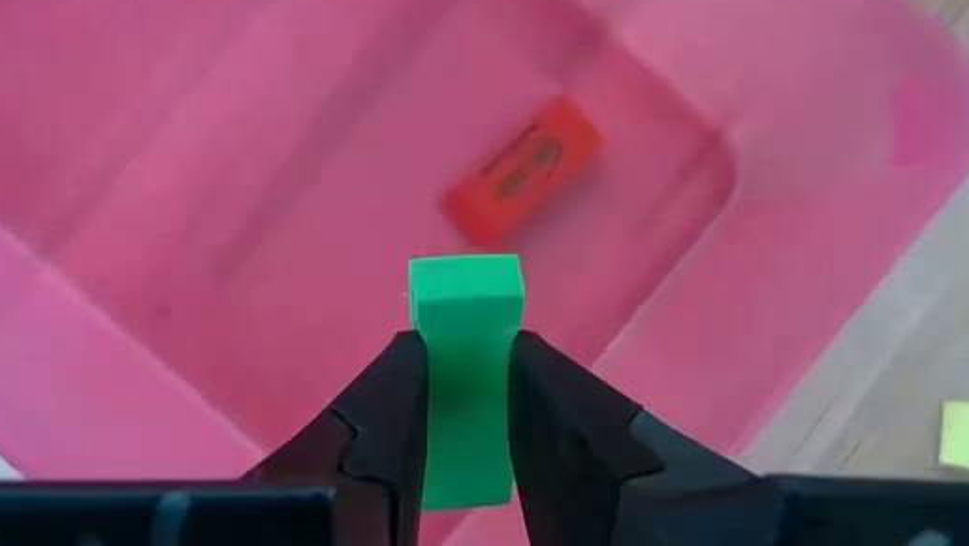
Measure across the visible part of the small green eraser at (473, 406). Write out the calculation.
Real size ≈ 4.0 cm
Edge pixels: (464, 257), (480, 505)
Size in pixels = √((480 − 464)² + (505 − 257)²) = 249 px
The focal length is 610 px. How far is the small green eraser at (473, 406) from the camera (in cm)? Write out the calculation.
Depth = focal length × real size / size in pixels = 610 × 4.0 / 249 = 9.8 cm
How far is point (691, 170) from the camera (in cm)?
19.2
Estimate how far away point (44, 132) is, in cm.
17.8
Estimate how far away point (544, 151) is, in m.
0.187
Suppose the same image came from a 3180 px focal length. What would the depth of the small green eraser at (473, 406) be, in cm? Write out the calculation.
Depth = focal length × real size / size in pixels = 3180 × 4.0 / 249 = 51.1 cm
